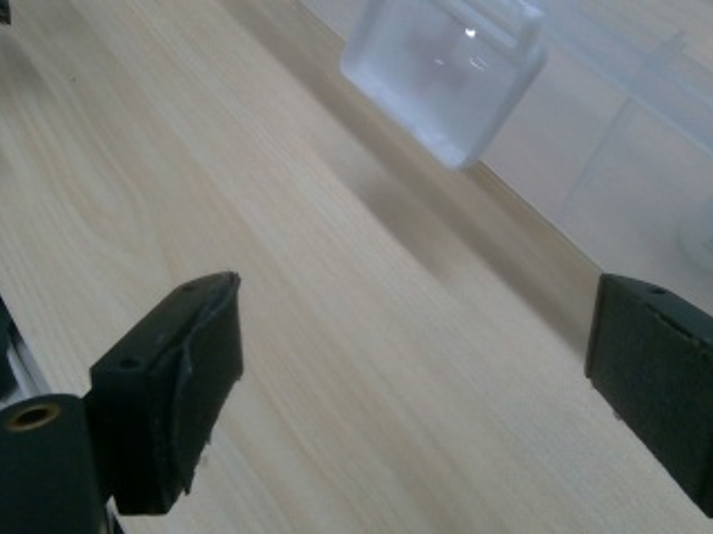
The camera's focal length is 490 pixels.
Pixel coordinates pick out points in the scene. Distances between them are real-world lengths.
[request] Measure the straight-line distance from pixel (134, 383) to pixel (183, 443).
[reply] About 1.4 centimetres
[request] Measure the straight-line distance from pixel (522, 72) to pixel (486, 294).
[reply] About 9.5 centimetres
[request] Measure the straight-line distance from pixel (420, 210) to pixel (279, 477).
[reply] About 12.9 centimetres
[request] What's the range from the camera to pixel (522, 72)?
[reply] About 14.6 centimetres
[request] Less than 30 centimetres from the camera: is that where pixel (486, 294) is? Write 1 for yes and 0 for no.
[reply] 1
